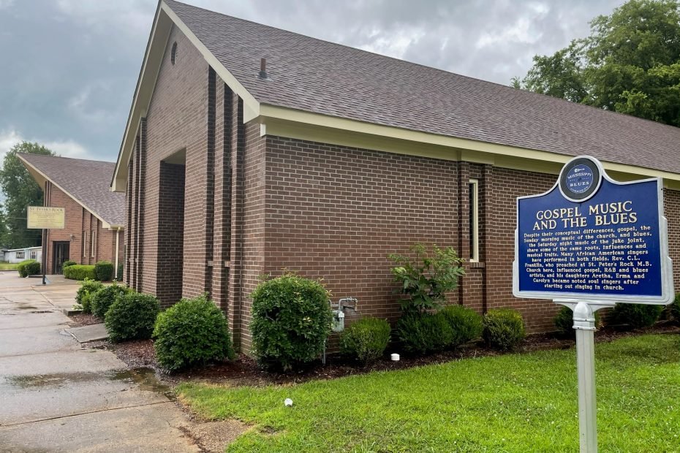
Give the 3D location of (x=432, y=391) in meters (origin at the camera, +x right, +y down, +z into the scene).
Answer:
(1.15, 2.06, 6.07)

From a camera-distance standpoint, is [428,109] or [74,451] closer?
[74,451]

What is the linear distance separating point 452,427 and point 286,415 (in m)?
1.73

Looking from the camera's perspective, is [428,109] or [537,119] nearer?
[428,109]

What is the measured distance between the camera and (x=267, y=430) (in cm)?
486

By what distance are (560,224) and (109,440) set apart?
4.66 m

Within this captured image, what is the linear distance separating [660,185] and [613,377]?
4445 millimetres

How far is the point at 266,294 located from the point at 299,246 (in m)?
1.30

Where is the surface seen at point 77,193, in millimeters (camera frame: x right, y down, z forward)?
(-17687, -2189, 32875)

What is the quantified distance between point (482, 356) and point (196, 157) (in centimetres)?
702

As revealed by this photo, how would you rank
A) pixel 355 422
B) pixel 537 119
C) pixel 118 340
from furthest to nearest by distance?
pixel 537 119
pixel 118 340
pixel 355 422

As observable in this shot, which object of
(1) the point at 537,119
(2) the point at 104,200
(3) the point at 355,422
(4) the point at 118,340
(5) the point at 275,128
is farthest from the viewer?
(2) the point at 104,200

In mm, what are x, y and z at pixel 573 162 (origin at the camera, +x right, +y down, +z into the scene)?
(1900, -520, 3975)

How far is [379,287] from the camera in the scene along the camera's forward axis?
346 inches

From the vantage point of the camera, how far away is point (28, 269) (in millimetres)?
35031

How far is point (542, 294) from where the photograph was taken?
161 inches

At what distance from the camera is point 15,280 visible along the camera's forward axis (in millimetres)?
31375

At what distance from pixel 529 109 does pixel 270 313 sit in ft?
35.3

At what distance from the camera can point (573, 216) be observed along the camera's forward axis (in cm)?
394

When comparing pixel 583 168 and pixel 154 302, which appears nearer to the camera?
pixel 583 168

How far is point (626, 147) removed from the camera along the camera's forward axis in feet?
45.1

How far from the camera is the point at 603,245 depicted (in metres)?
3.70

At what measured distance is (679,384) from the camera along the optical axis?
6.34 m
